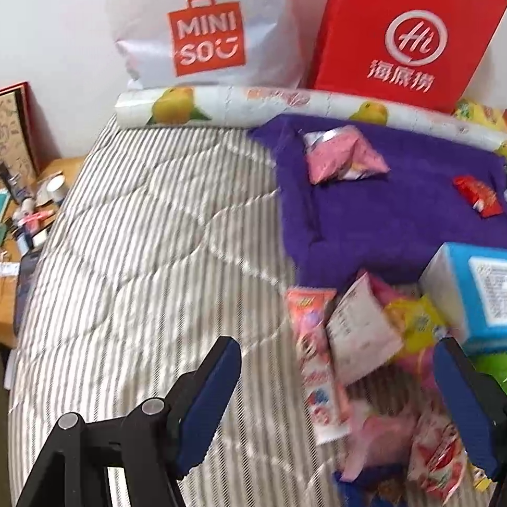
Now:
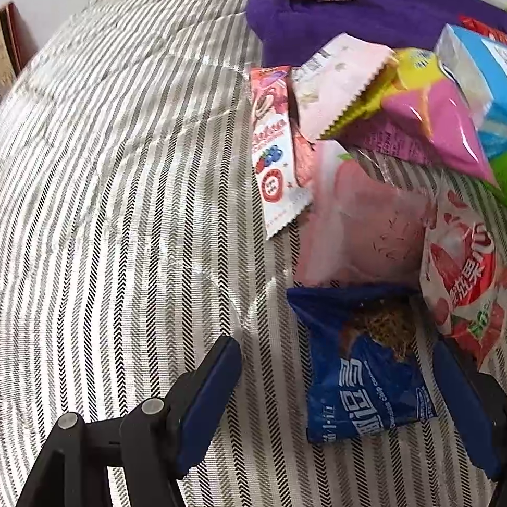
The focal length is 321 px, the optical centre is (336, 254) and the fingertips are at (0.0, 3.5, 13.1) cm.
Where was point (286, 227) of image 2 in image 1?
[331, 441]
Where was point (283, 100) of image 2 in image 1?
[324, 350]
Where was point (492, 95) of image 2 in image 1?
[468, 332]
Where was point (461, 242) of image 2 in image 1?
[436, 438]
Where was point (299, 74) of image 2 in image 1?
[334, 331]
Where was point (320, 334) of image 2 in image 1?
[352, 497]
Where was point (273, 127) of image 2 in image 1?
[319, 374]
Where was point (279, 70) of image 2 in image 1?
[314, 304]
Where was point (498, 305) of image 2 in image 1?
[458, 464]
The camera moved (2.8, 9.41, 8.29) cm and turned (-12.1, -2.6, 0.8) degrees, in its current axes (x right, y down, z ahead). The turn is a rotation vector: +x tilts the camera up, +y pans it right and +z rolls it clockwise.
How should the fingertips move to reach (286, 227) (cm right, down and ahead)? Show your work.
In image 1: (331, 441)
Lens distortion: too large to triangulate
Depth ~ 14.3 cm
Right of the camera = (x - centre x) * depth / focal length = (286 - 336) * 14.3 / 321 = -2.2 cm
Down from the camera = (y - centre y) * depth / focal length = (227 - 254) * 14.3 / 321 = -1.2 cm
From the fingertips = (right, down, depth) - fingertips = (-2.2, -1.2, 14.3) - (0.0, 3.5, 13.1) = (-2.2, -4.7, 1.2) cm
If I closed now, would that point be between the fingertips? no
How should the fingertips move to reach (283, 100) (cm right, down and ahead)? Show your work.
In image 1: (324, 350)
Lens distortion: too large to triangulate
Depth ~ 14.0 cm
Right of the camera ~ -2.5 cm
Down from the camera ~ -7.4 cm
From the fingertips = (right, down, depth) - fingertips = (-2.5, -7.4, 14.0) - (0.0, 3.5, 13.1) = (-2.5, -10.9, 0.9) cm
If I closed now, would that point be between the fingertips? no
